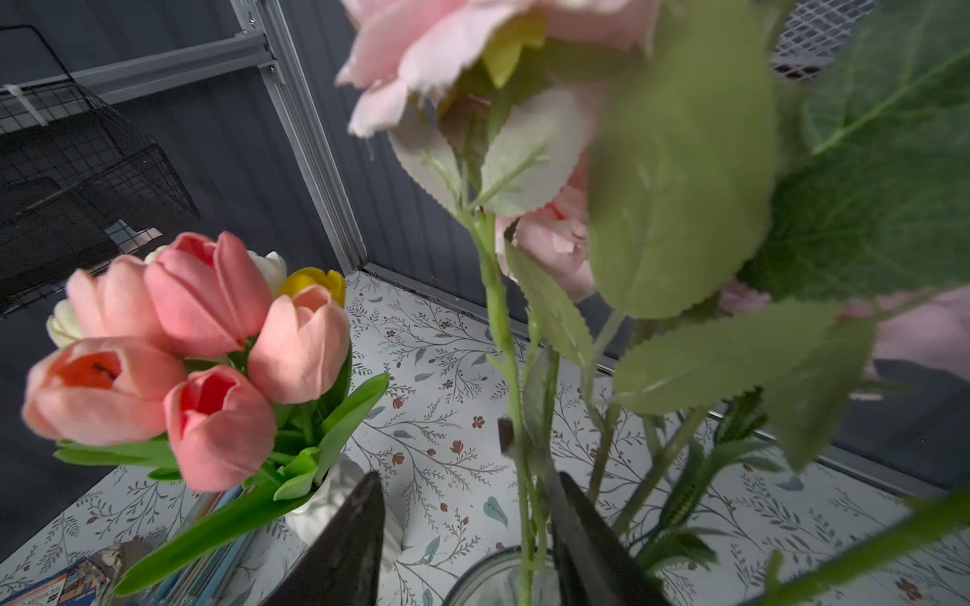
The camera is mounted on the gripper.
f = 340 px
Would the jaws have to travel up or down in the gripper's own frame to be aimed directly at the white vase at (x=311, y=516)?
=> For pointing at the white vase at (x=311, y=516), the required vertical shift in the gripper frame is down.
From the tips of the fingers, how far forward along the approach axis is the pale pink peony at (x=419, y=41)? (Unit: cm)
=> Estimated 1 centimeter.
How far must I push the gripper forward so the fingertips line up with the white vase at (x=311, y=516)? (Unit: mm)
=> The white vase at (x=311, y=516) is 85 millimeters ahead.
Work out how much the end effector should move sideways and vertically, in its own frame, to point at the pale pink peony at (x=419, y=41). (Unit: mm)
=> It's 10 millimeters left and 99 millimeters up in the gripper's frame.
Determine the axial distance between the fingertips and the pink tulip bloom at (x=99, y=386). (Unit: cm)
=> Roughly 2 centimeters ahead of the tips.
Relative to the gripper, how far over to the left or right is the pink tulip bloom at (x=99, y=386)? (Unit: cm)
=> About 12 centimeters left, I think.
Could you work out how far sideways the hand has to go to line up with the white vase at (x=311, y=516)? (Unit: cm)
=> My estimate is 11 centimeters left.
